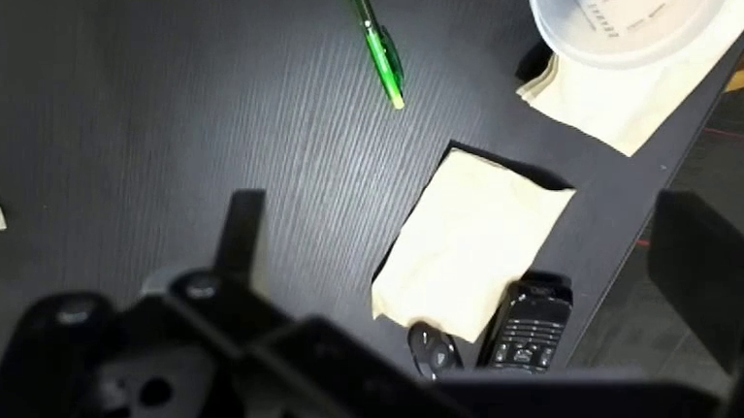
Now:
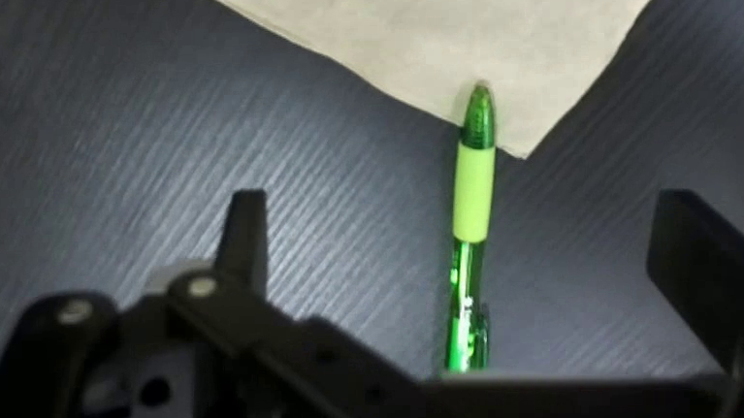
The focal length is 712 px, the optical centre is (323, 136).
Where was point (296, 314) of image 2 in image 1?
[292, 66]
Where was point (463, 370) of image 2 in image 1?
[383, 64]
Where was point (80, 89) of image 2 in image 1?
out of view
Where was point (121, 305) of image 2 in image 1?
[206, 92]
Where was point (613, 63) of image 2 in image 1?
out of view
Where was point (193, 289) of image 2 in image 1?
on the gripper
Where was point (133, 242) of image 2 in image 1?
[199, 55]
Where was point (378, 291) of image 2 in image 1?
[326, 37]
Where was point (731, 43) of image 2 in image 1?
out of view
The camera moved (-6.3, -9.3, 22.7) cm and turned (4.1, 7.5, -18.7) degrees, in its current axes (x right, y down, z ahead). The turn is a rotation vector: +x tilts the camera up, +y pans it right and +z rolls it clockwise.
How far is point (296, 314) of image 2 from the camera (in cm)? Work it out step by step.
In image 1: (292, 66)
Lens distortion: small
Without the rotation = (292, 66) rotated by (-4.1, -7.5, 18.7) degrees = (216, 94)
Parallax in y = 94 − 314 = -220 px
Pixels from centre = 94 − 136 = -42 px
Depth = (focal length × move down − pixels from centre × move ahead) ÷ parallax = (712 × (-9.3) − (-42) × 22.7) ÷ (-220) = (-6621.6 − (-953.4)) ÷ (-220) = -5668.2 ÷ (-220) = 25.8 cm
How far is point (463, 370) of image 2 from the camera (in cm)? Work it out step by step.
In image 1: (383, 64)
Lens distortion: small
Without the rotation = (383, 64) rotated by (-4.1, -7.5, 18.7) degrees = (303, 122)
Parallax in y = 122 − 370 = -248 px
Pixels from centre = 122 − 136 = -14 px
Depth = (focal length × move down − pixels from centre × move ahead) ÷ parallax = (712 × (-9.3) − (-14) × 22.7) ÷ (-248) = (-6621.6 − (-317.8)) ÷ (-248) = -6303.8 ÷ (-248) = 25.4 cm
